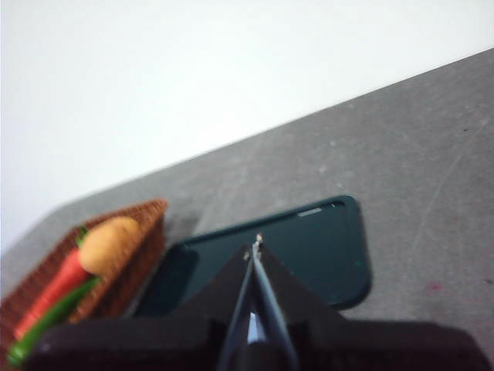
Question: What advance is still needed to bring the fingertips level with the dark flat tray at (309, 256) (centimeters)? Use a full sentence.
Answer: In the pointing direction, the distance still to close between the jaws and the dark flat tray at (309, 256) is 19.2 centimeters.

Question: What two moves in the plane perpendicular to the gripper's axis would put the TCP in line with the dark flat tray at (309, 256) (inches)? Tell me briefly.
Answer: Shift 2.3 inches right and 5.0 inches down.

